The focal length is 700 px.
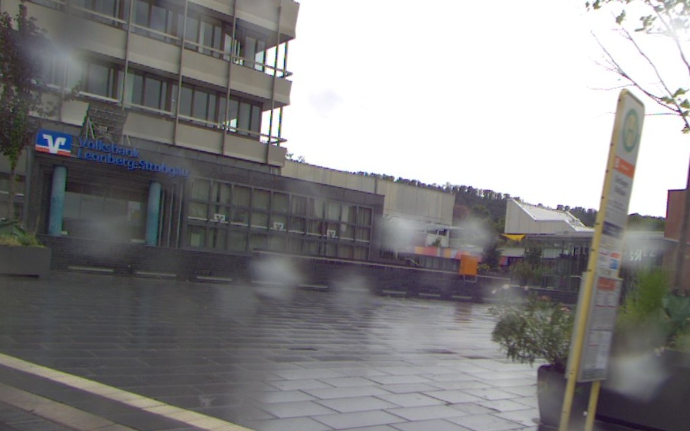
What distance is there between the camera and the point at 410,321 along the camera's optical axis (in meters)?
18.2

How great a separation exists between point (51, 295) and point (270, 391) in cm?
954

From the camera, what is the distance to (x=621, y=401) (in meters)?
7.20

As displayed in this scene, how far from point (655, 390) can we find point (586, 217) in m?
2.80

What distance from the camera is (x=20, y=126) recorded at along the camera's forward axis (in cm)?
1897

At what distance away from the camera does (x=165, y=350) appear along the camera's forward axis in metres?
9.89

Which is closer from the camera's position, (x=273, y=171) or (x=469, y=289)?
(x=469, y=289)

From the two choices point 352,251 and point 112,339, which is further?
point 352,251

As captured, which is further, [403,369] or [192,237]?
[192,237]

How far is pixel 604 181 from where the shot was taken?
5182 millimetres

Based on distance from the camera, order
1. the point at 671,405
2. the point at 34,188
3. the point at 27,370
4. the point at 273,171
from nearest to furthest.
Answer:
the point at 671,405 < the point at 27,370 < the point at 34,188 < the point at 273,171

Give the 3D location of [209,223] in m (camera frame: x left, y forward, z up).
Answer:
(5.94, 32.53, -0.43)

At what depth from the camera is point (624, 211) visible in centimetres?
548

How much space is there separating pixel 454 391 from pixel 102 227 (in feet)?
83.4

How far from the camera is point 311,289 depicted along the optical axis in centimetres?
2699

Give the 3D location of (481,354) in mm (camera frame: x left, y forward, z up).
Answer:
(-2539, 12638, -2492)

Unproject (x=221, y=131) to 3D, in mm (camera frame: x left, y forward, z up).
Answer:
(6301, 38492, 4121)

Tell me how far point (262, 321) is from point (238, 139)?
23.9 metres

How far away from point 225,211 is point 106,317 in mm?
20559

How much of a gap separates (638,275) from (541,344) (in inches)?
71.5

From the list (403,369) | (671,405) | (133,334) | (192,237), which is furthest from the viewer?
(192,237)

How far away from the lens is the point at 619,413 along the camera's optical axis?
7187 millimetres

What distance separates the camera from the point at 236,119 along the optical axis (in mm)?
38955
